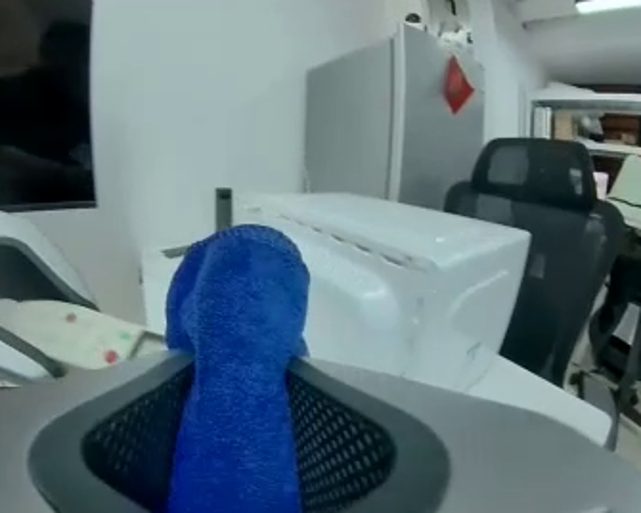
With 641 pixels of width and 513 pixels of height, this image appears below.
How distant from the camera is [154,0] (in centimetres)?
67.8

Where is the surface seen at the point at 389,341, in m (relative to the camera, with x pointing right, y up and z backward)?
(0.078, -0.095, -0.330)

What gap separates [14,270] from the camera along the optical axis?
0.132 meters

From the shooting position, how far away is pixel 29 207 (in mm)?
363

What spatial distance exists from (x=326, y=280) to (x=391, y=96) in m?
0.685

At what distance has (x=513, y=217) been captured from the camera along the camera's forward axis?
0.800m

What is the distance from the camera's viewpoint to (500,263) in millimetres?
376

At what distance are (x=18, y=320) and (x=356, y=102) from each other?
3.380 feet

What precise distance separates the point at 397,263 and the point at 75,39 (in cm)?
64.0

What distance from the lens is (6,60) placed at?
0.242 metres

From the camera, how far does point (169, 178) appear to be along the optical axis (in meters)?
0.935

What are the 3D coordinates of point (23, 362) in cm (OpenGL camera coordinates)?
(-14.9, -6.4, -10.0)

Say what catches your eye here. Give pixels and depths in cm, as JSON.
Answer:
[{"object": "blue cloth", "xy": [236, 437], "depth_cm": 9.9}]

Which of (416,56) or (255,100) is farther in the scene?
(255,100)

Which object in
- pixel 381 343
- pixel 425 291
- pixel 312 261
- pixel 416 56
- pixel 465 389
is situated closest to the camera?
pixel 425 291

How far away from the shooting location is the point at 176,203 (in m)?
0.981

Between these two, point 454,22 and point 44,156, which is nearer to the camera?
point 44,156

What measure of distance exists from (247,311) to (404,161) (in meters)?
0.830
